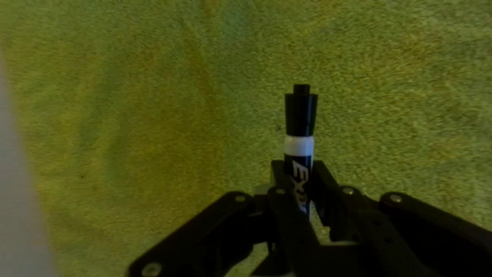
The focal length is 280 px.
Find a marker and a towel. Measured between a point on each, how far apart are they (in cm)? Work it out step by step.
Marker: pixel (301, 101), depth ≈ 14.6 cm
Towel: pixel (151, 80), depth ≈ 21.8 cm
Difference across the image ≈ 10.5 cm
Depth difference = 21.8 - 14.6 = 7.2 cm
Straight-line distance = √(difference across the image² + depth difference²) = √(10.5² + 7.2²) = 12.7 cm
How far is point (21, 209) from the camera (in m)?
0.28
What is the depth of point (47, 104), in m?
0.24
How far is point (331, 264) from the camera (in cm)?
8.0
